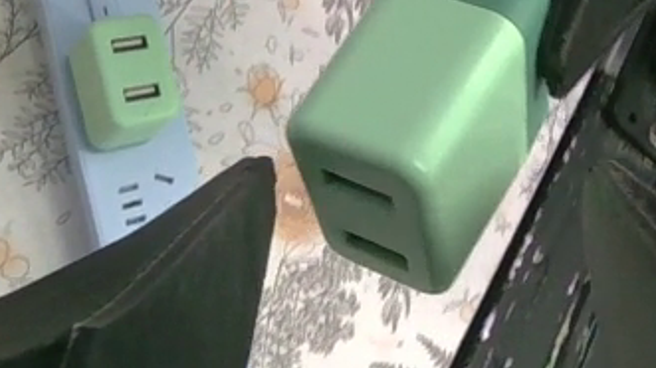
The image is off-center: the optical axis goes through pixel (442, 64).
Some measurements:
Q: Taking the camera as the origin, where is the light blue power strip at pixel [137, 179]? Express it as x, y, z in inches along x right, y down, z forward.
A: (-4.7, 1.8, 13.1)
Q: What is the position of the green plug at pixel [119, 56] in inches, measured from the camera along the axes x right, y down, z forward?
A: (-4.4, -0.1, 11.7)
